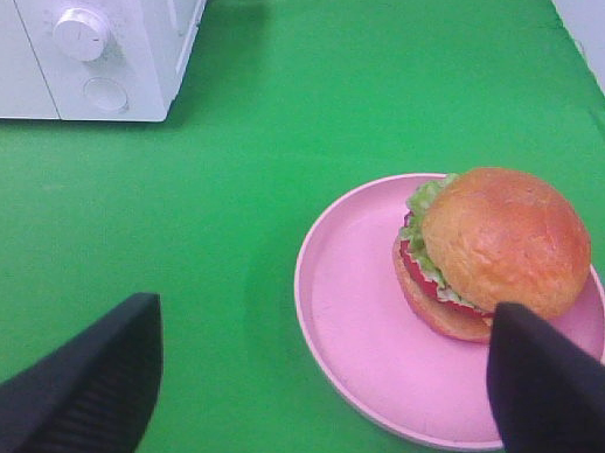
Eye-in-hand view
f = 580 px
(1) What distance along the pointing axis separates the jaws from the burger at (500,250) (mm)? Answer in a sentence.
Solution: The burger at (500,250) is 190 mm ahead.
(2) Euclidean distance, fingertips → the pink plate at (356,337) (mm)? Answer in a sentence.
Solution: The fingertips are 268 mm from the pink plate at (356,337).
(3) left or right of the gripper, the burger at (500,250)? Tell me briefly.
Solution: From what I can see, right.
